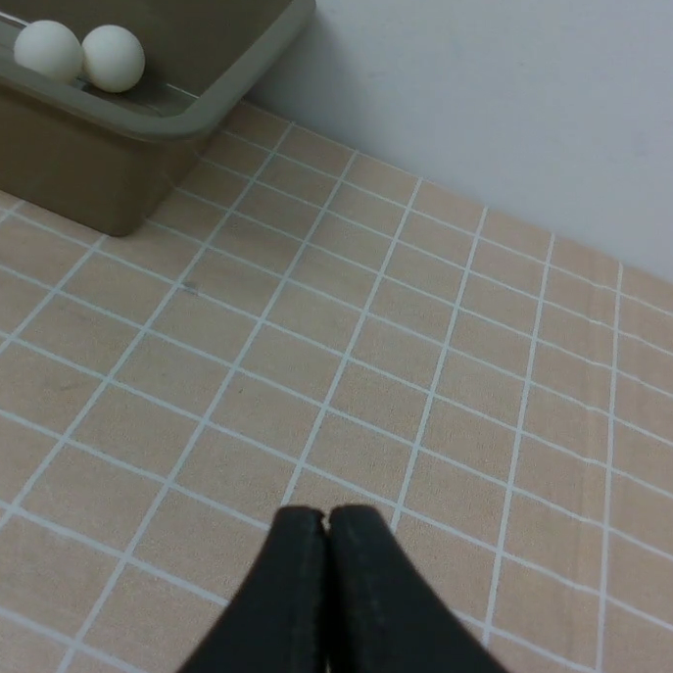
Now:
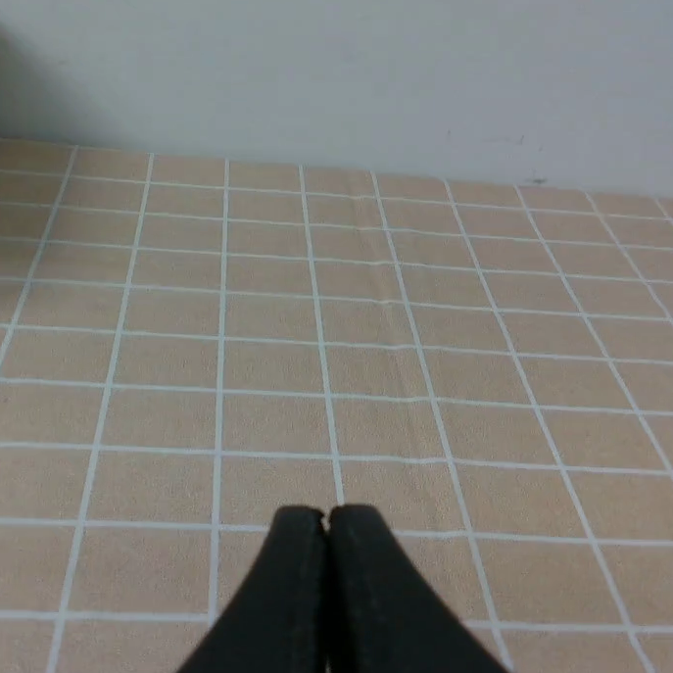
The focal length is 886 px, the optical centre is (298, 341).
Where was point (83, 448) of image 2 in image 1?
[290, 460]
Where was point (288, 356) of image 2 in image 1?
[486, 433]
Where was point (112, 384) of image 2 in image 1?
[327, 406]
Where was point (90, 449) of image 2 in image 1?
[295, 463]
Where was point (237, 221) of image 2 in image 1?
[478, 276]
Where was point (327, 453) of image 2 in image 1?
[493, 545]
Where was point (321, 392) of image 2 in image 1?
[505, 481]
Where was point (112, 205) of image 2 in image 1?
[372, 223]
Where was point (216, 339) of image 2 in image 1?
[426, 393]
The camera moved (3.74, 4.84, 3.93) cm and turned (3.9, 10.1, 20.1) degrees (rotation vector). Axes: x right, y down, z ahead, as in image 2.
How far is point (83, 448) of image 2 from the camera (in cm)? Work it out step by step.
In image 1: (290, 460)
Lens distortion: small
Without the rotation = (290, 460) rotated by (-3.9, -10.1, -20.1) degrees = (188, 546)
Shift in x = 188 − 83 = 105 px
Pixels from centre = 188 − 298 = -110 px
Depth = (focal length × move right − pixels from centre × move ahead) / shift = (886 × 3.74 − (-110) × 3.93) / 105 = (3313.64 − (-432.3)) / 105 = 3745.94 / 105 = 35.7 cm
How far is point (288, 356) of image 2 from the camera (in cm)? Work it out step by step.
In image 1: (486, 433)
Lens distortion: small
Without the rotation = (486, 433) rotated by (-3.9, -10.1, -20.1) degrees = (361, 448)
Shift in y = 448 − 356 = 92 px
Pixels from centre = 448 − 341 = 107 px
Depth = (focal length × move down − pixels from centre × move ahead) / shift = (886 × 4.84 − 107 × 3.93) / 92 = (4288.24 − 420.51) / 92 = 3867.73 / 92 = 42.0 cm
